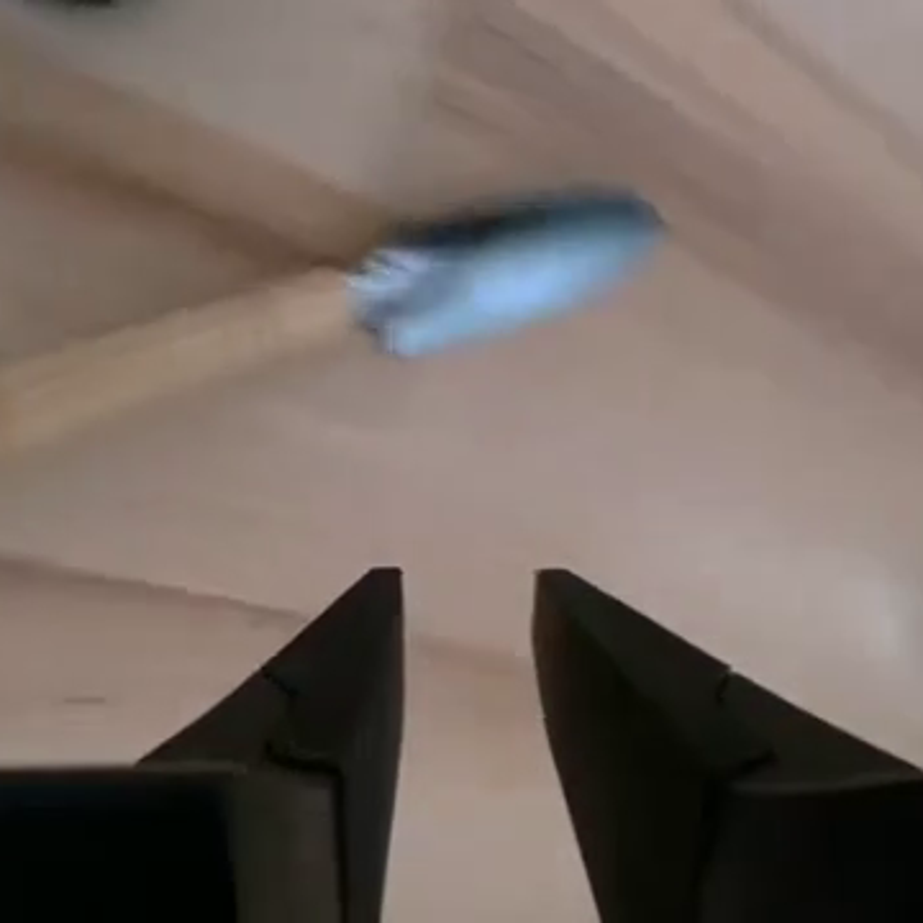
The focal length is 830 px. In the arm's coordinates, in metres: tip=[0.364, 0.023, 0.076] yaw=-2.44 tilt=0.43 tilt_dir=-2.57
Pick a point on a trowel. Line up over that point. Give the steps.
Trowel: at (265, 321)
Going straight down, the gripper lands at: (283, 419)
Offset right in the picture ≈ -0.006 m
Offset up in the picture ≈ 0.025 m
Picture right, in the arm's axes = (cos(yaw), sin(yaw)) = (cos(-2.44), sin(-2.44)) = (-0.764, -0.645)
Picture up, in the arm's axes = (-sin(yaw), cos(yaw)) = (0.645, -0.764)
Move = offset right × picture right + offset up × picture up = -0.006 × (-0.764, -0.645) + 0.025 × (0.645, -0.764) = (0.021, -0.015) m
Goal = tip + move = (0.364, 0.023) + (0.021, -0.015) = (0.385, 0.008) m
Length of the move = √(0.021² + (-0.015)²) = 0.026 m
Lined up already (within 0.02 m)? 0.026 ≥ 0.02, so no
